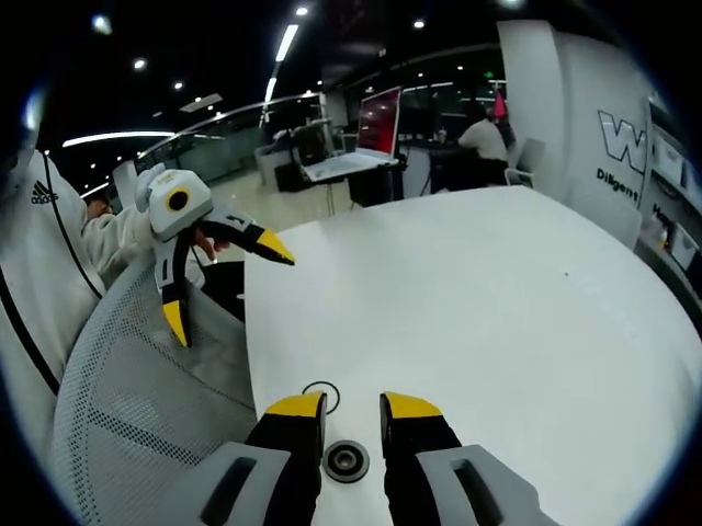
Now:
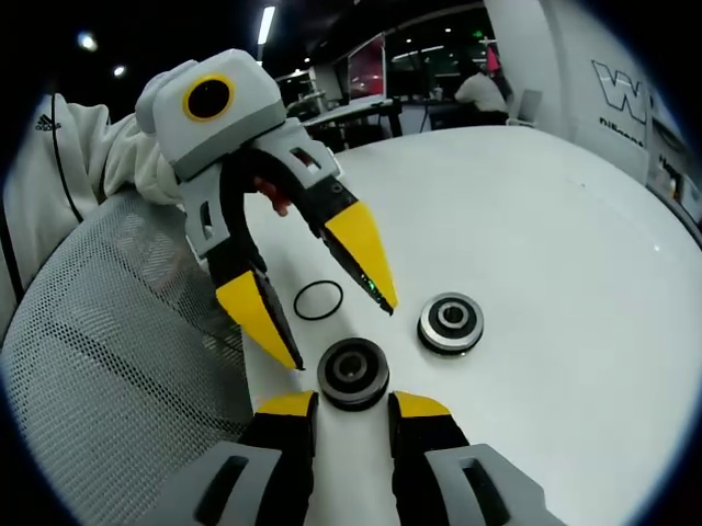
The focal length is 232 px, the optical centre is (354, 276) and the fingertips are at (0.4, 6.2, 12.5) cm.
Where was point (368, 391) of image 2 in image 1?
[357, 475]
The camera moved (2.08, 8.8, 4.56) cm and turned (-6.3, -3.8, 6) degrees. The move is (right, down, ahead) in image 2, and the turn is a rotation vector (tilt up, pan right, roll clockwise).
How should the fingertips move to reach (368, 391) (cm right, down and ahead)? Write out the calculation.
Match in image 1: (357, 475)
Lens distortion: too large to triangulate
Estimated depth: about 11.2 cm
Right of the camera: about 0.7 cm
Down from the camera: about 6.1 cm
Offset = (right, down, depth) - fingertips = (0.7, 6.1, 11.2) - (0.4, 6.2, 12.5) = (0.3, -0.1, -1.3) cm
Would closing now pinch that exact spot? yes
